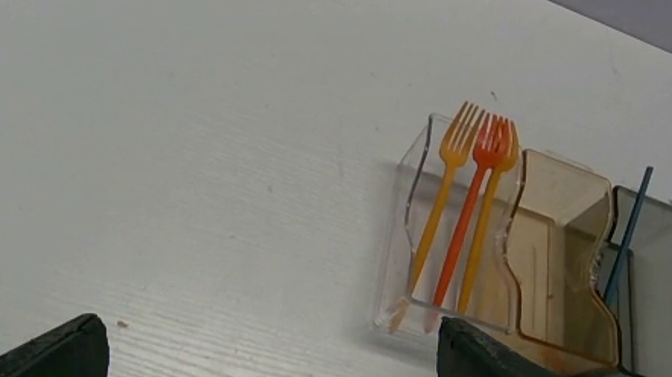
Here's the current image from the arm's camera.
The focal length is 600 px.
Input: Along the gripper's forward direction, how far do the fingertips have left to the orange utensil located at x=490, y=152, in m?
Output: I'd say 0.268 metres.
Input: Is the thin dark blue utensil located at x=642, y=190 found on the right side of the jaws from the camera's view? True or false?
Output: true
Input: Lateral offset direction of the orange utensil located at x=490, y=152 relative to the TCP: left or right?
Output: Looks like right.
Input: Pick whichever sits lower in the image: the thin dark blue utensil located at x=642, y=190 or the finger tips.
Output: The finger tips are lower in the image.
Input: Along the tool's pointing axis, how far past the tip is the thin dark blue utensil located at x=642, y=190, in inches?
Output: That'd be 10.2 inches.
